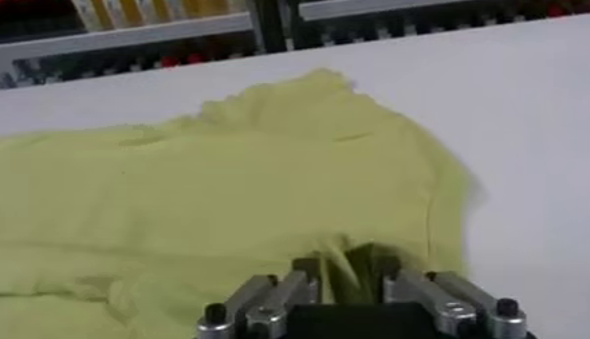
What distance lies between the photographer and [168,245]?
1.047ft

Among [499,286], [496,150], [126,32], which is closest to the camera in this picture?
[499,286]

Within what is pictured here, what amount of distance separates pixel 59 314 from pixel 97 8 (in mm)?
998

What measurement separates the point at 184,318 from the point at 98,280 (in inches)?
2.66

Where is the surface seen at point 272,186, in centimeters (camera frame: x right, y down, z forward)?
(-1.7, 1.4, 35.3)

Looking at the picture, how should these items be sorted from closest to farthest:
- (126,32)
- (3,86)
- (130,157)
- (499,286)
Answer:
(499,286) < (130,157) < (126,32) < (3,86)

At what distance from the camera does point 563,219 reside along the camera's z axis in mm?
268

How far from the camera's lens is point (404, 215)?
11.71 inches

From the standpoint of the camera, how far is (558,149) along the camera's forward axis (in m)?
0.325

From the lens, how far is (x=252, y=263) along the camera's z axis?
0.957 feet

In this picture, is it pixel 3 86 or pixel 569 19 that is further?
pixel 3 86

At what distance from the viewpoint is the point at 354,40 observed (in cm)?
120.2

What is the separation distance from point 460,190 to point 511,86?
17.5 cm

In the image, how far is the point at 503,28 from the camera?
527 mm

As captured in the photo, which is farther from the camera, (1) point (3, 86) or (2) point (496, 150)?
(1) point (3, 86)

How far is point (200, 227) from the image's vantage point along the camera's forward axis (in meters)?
0.329

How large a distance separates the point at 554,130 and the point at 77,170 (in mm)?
420

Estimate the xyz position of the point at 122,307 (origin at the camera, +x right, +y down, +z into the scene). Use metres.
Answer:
(-0.100, 0.081, 0.269)

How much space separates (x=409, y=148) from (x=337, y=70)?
18.5 centimetres

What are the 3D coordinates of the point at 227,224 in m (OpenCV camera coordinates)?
(-0.048, 0.039, 0.326)

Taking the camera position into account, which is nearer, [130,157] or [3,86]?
[130,157]

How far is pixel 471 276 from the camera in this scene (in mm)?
247

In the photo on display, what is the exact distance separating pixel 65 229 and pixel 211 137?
0.468 feet
